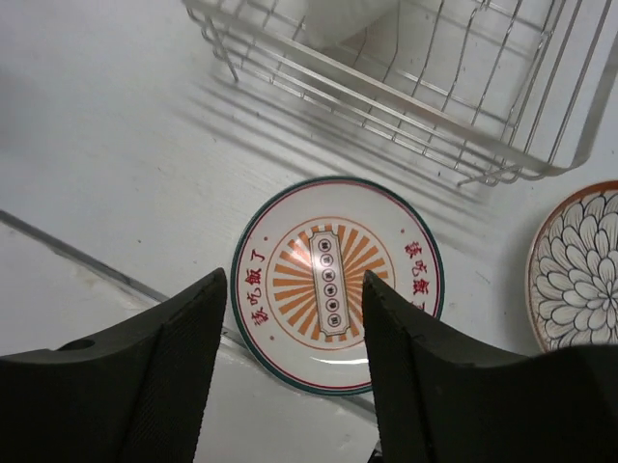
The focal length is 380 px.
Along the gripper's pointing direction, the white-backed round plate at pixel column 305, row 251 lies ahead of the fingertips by 117 mm.
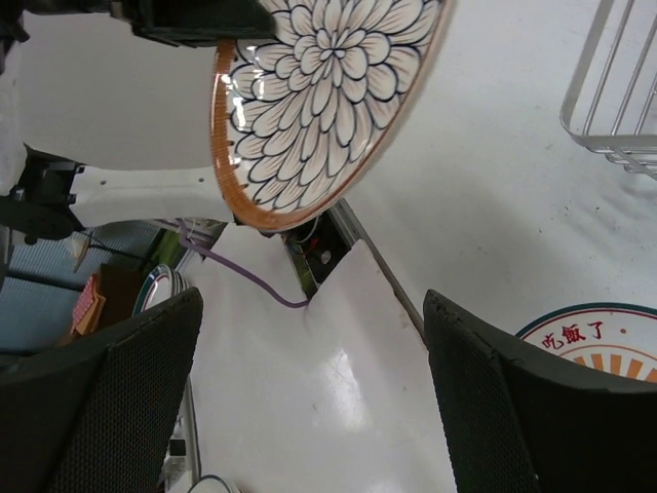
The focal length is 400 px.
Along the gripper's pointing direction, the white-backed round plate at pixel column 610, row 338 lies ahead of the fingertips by 53 mm.
